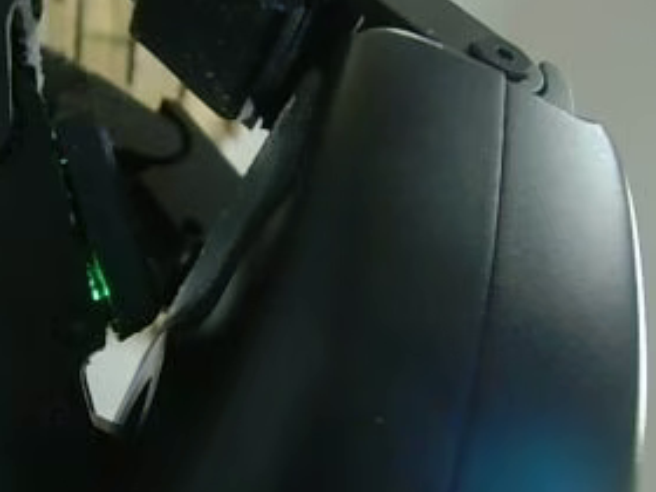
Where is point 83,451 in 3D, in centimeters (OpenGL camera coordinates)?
(-2.4, -2.1, -6.9)

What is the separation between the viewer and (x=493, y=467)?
0.193ft

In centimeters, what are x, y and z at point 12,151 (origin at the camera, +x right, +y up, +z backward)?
(-3.3, 1.0, -7.0)

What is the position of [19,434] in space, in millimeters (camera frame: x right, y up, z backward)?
(-30, -19, -67)

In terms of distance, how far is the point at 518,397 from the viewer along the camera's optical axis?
0.202 feet

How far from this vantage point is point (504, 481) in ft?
0.19

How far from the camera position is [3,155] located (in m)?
0.07

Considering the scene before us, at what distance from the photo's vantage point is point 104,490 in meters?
0.07

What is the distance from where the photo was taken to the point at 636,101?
9.090 feet

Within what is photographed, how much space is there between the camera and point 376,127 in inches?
2.66

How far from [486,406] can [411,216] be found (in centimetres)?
1.6

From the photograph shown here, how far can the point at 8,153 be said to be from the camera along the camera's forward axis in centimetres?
7.0

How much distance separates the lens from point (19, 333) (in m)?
0.07
